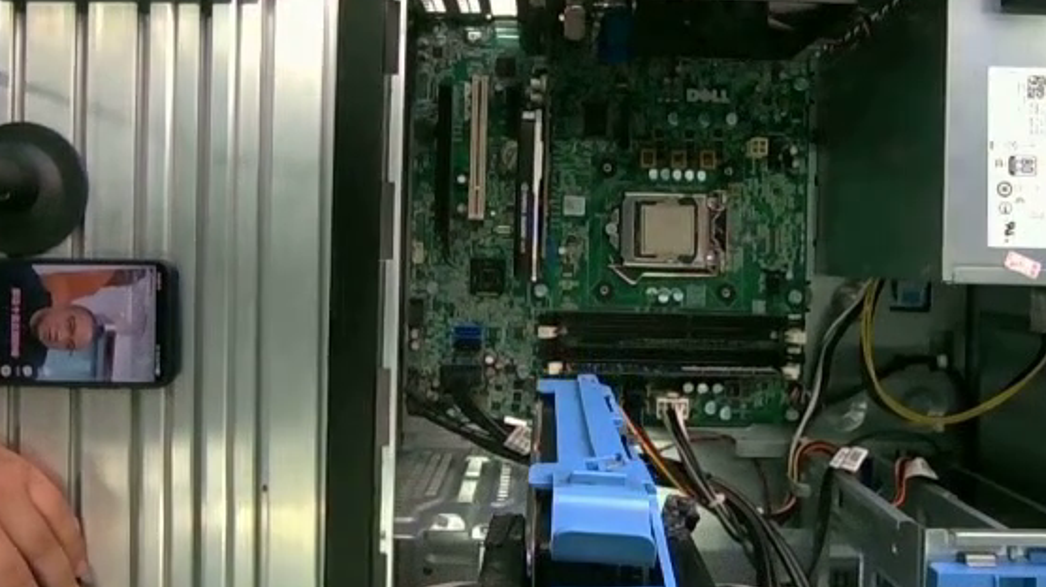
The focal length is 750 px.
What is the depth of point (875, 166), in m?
0.384
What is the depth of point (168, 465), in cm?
47.5
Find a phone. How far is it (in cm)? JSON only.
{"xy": [44, 322], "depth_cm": 45.7}
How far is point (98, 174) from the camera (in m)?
0.470
